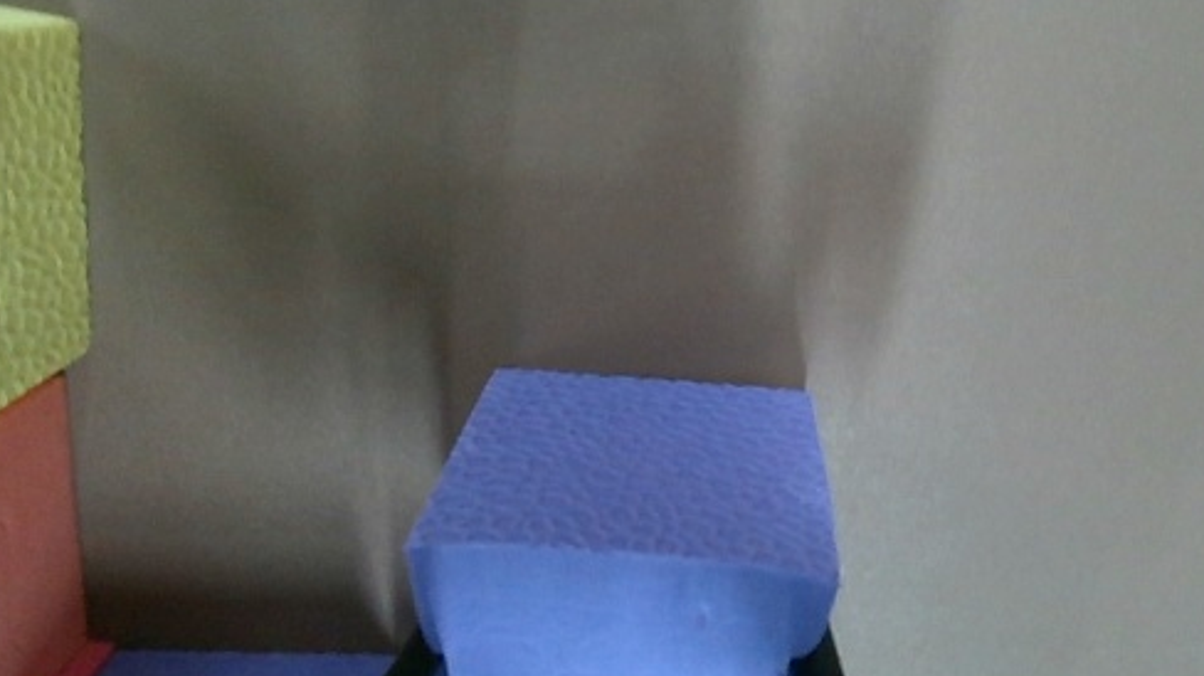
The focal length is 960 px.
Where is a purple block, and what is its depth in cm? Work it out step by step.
Position in the image: (625, 553)
Opposite edges: (423, 618), (811, 644)
Span in the image = √((811 - 423)² + (644 - 618)²) = 389 px
Actual span ≈ 5.5 cm
Distance from the camera = focal length × actual span / span in the image = 960 × 5.5 / 389 = 13.6 cm
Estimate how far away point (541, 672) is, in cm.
13.4
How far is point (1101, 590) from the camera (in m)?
0.202
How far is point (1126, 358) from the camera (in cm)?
18.4
